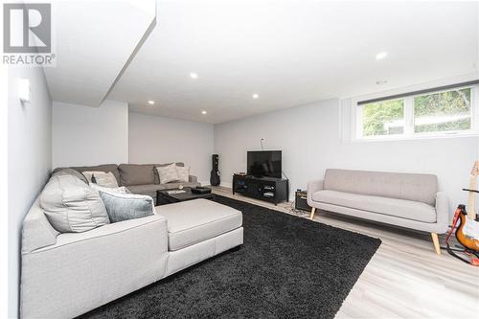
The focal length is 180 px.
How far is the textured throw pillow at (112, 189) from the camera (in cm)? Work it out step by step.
Edge pixels: (90, 186), (128, 190)
Physical span: about 36.5 cm
Span in the image = sqrt((128 - 90)^2 + (190 - 186)^2) = 38 px
Depth = focal length * physical span / span in the image = 180 * 36.5 / 38 = 172.9 cm
